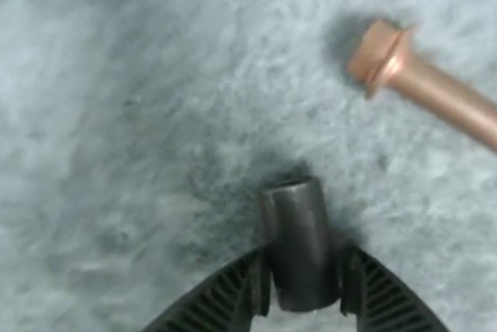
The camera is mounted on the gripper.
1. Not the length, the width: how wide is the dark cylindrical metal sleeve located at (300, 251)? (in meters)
It measures about 0.017 meters.
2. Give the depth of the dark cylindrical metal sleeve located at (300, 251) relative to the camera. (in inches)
I'd estimate 4.2 inches.
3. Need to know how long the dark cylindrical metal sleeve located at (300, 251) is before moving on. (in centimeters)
I make the dark cylindrical metal sleeve located at (300, 251) about 3.4 centimeters.
